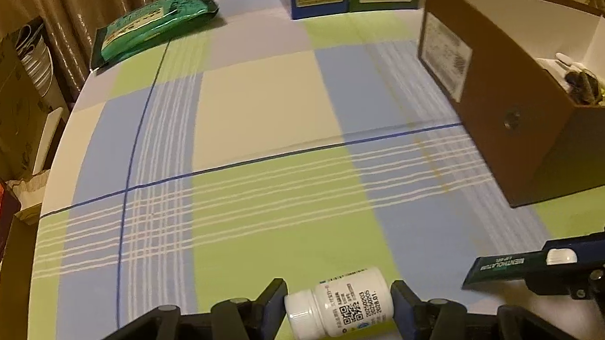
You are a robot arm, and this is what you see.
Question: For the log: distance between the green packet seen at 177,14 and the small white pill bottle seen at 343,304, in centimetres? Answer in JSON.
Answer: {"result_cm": 48.9}

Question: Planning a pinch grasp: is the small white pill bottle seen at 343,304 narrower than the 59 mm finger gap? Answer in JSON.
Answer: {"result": true}

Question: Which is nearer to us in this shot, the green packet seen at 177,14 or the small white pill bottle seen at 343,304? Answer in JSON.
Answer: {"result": "small white pill bottle"}

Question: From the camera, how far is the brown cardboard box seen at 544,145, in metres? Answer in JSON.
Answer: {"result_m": 0.202}

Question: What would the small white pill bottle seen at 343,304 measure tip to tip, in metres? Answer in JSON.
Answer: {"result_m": 0.045}

